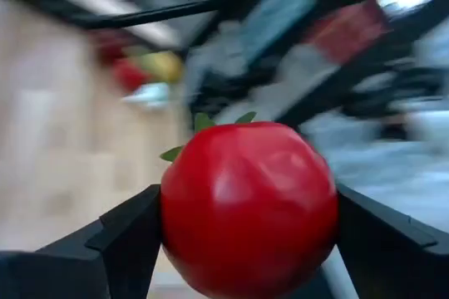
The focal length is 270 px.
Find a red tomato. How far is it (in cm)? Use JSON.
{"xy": [249, 199], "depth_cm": 7.9}
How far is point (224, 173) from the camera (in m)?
0.082
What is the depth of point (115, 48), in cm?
56.0
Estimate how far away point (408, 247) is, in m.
0.063
